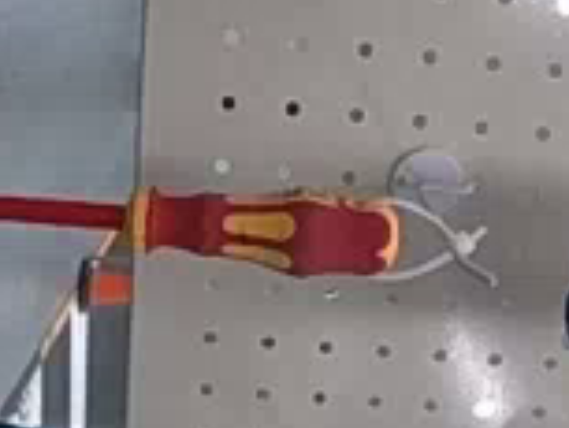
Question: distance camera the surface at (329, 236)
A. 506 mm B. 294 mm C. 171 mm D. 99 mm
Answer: B

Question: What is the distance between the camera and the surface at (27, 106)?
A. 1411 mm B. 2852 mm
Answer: A

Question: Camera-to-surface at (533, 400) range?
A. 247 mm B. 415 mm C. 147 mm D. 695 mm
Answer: B

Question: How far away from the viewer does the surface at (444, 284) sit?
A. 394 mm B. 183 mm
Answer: A

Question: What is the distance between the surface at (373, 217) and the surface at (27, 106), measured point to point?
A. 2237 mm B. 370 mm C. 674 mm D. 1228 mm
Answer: D

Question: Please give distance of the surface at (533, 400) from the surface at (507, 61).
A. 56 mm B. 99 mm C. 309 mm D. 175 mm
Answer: D

